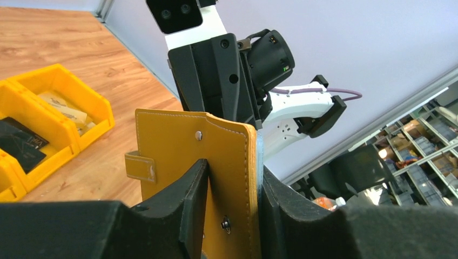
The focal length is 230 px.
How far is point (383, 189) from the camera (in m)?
4.59
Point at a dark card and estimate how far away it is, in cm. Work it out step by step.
Position in the image: (29, 156)
Edges: (6, 135), (36, 164)
Size in pixels = √((36 - 6)² + (164 - 135)²) = 42 px
True size ≈ 7.9 cm
Depth = focal length × true size / size in pixels = 230 × 7.9 / 42 = 43.3 cm
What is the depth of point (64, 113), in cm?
53.2
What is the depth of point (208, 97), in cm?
20.0
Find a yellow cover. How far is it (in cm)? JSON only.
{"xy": [170, 148], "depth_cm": 15.9}
